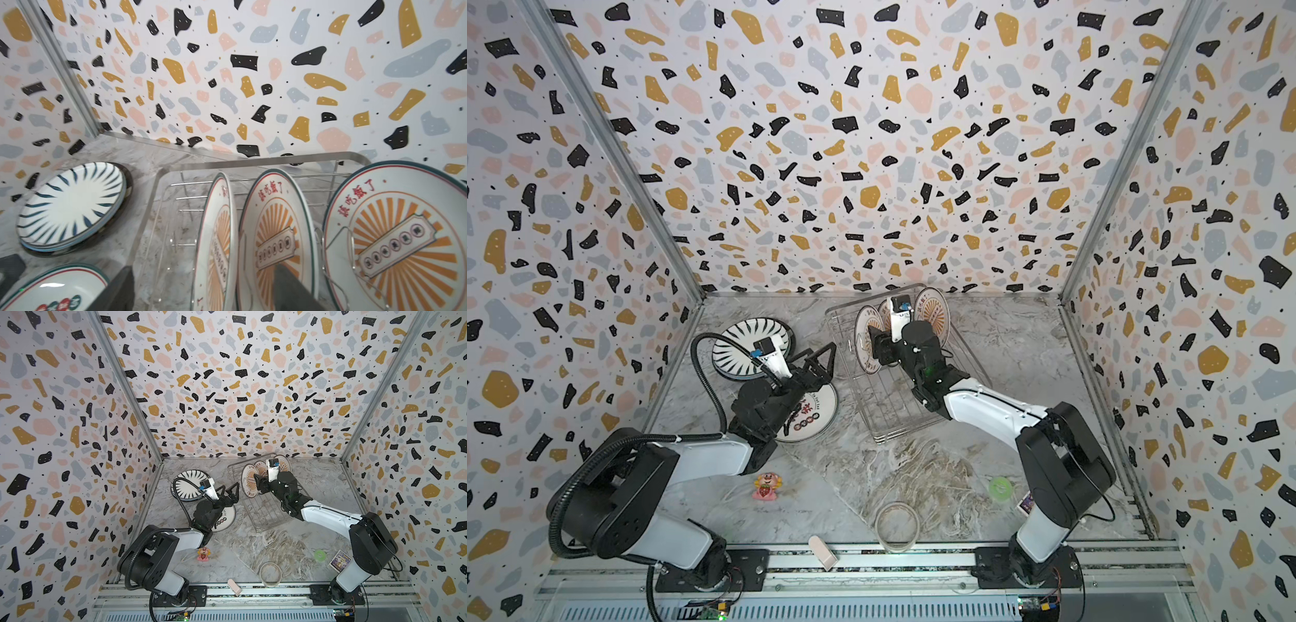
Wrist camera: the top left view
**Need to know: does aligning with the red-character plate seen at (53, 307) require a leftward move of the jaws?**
yes

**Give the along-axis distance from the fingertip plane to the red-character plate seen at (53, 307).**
0.116 meters

